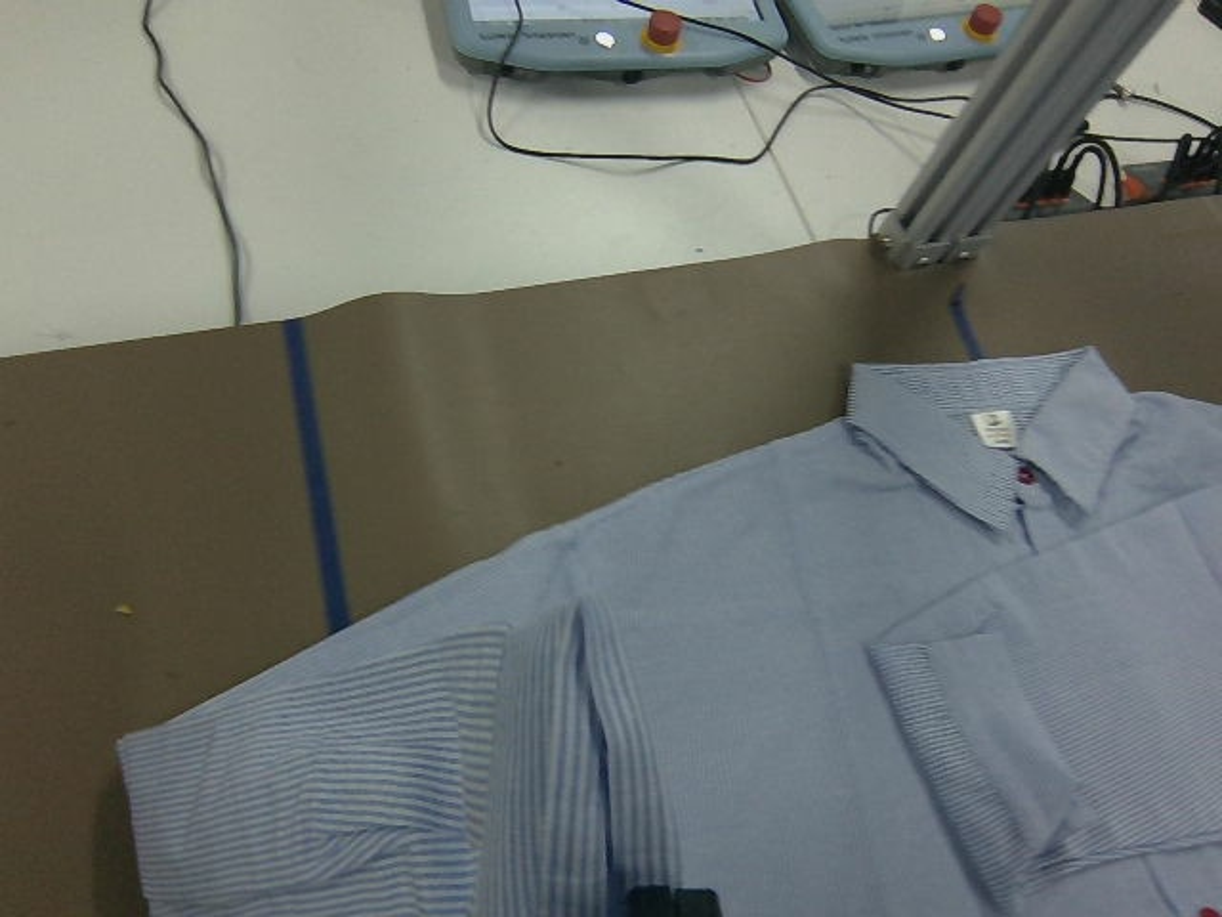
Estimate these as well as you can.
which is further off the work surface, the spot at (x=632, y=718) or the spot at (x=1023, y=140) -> The spot at (x=632, y=718).
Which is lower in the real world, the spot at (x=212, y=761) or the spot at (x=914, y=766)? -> The spot at (x=914, y=766).
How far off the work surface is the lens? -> ~16.2 in.
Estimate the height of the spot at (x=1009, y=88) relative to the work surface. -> ~5.3 in.
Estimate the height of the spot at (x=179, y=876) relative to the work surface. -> ~1.4 in.
